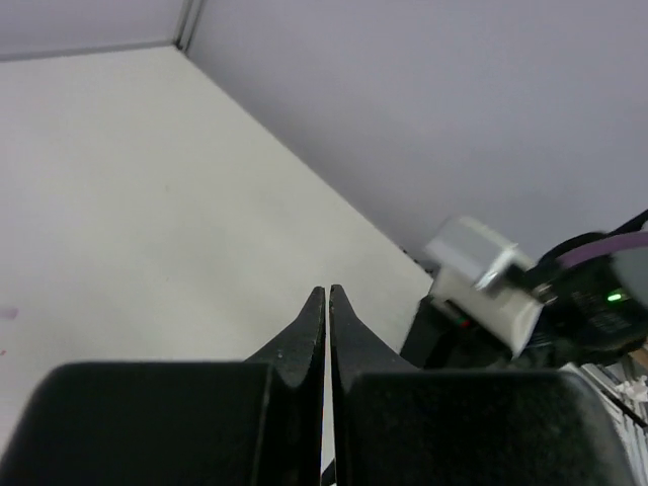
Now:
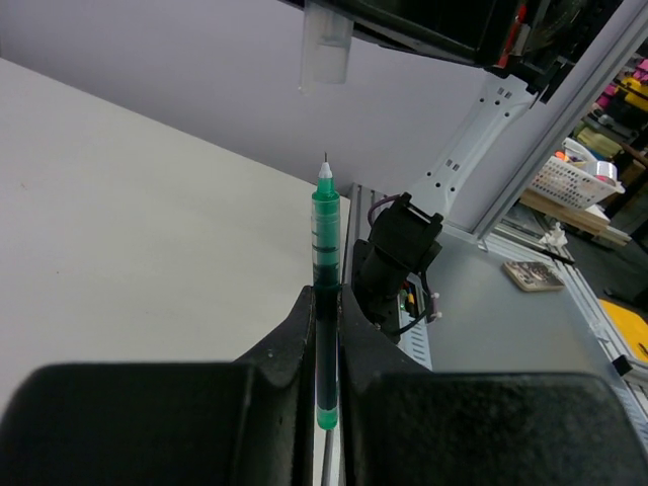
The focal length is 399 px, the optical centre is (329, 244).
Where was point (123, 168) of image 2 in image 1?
[247, 191]
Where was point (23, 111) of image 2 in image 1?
[189, 116]
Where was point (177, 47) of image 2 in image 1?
[331, 92]
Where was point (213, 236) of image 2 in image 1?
[298, 282]
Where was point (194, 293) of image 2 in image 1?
[265, 335]
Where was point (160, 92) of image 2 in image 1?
[301, 123]
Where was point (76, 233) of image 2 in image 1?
[192, 246]
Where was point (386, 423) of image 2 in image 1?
on the gripper
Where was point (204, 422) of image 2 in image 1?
on the gripper
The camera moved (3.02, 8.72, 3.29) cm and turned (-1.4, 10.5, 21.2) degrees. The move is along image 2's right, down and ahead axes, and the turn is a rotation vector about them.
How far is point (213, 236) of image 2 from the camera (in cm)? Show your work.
Same point in image 1: (298, 282)
Lens distortion: small
Without the rotation = (298, 282) rotated by (1.4, -10.5, -21.2) degrees = (239, 296)
Parallax in y = 296 − 236 = 60 px
Pixels from centre = 296 − 244 = 52 px
Depth = (focal length × move down − pixels from centre × move ahead) ÷ parallax = (399 × 8.72 − 52 × 3.29) ÷ 60 = (3479.28 − 171.08) ÷ 60 = 3308.2 ÷ 60 = 55.1 cm
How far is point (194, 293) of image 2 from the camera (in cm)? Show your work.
Same point in image 1: (265, 335)
Lens distortion: small
Without the rotation = (265, 335) rotated by (1.4, -10.5, -21.2) degrees = (227, 360)
Parallax in y = 360 − 293 = 67 px
Pixels from centre = 360 − 244 = 116 px
Depth = (focal length × move down − pixels from centre × move ahead) ÷ parallax = (399 × 8.72 − 116 × 3.29) ÷ 67 = (3479.28 − 381.64) ÷ 67 = 3097.64 ÷ 67 = 46.2 cm
